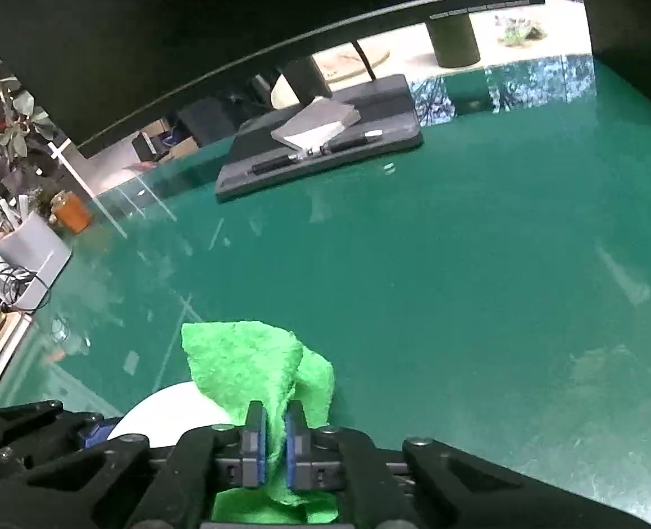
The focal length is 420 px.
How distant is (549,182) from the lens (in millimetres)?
282

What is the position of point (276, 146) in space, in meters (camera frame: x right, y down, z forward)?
(-0.052, -0.130, 0.441)

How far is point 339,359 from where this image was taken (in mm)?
242

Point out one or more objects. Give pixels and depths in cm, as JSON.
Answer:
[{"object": "green desk", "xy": [476, 279], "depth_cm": 24.8}]

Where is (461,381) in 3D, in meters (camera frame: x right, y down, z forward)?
(0.073, 0.059, 0.205)

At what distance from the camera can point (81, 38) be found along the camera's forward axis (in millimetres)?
328

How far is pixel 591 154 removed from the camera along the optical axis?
0.287 m

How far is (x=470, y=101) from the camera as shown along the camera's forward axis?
15.93 inches

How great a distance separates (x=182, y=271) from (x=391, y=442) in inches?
10.11

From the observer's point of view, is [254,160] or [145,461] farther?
[254,160]

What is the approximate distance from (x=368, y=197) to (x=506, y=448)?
22.9cm

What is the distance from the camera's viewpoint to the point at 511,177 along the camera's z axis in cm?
30.1

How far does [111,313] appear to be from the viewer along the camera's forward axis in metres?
0.369

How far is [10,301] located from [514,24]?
0.916 m

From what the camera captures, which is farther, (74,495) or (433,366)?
(433,366)

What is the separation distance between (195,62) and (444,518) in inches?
16.15

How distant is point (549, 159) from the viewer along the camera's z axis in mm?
300

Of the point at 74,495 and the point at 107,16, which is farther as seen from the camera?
the point at 107,16
